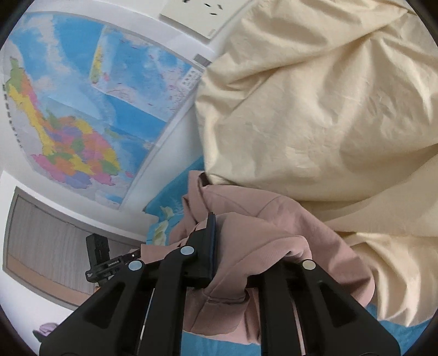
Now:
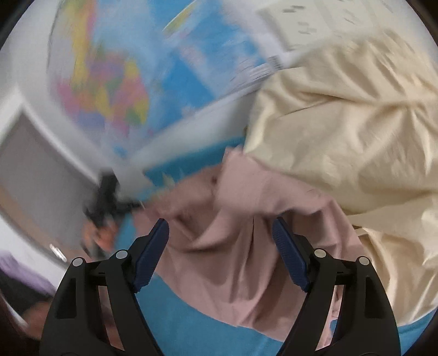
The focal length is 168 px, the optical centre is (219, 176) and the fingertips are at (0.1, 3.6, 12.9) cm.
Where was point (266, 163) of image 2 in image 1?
[229, 177]
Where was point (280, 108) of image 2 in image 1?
[221, 110]
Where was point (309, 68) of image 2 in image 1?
[232, 50]
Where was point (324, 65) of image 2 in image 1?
[245, 37]
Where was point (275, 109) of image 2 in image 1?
[217, 113]
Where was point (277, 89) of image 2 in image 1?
[210, 91]
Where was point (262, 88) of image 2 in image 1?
[196, 96]
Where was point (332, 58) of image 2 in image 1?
[251, 23]
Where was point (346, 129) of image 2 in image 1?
[302, 103]
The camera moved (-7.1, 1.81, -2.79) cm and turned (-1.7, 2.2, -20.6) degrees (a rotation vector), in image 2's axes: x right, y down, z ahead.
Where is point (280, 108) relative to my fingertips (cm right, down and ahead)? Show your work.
Match in image 1: (221, 110)
Lens distortion: too large to triangulate
Estimated depth: about 23.4 cm
Right of the camera: about 9.5 cm
Down from the camera: about -10.5 cm
Offset = (right, down, depth) - fingertips = (9.5, -10.5, 23.4) - (0.1, 3.6, 12.9) = (9.4, -14.1, 10.5) cm
Between the fingers? no
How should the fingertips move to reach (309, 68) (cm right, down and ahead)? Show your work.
Match in image 1: (232, 50)
Lens distortion: too large to triangulate
Estimated depth: about 17.9 cm
Right of the camera: about 13.0 cm
Down from the camera: about -15.4 cm
Offset = (right, down, depth) - fingertips = (13.0, -15.4, 17.9) - (0.1, 3.6, 12.9) = (12.9, -19.0, 5.0) cm
Between the fingers? no
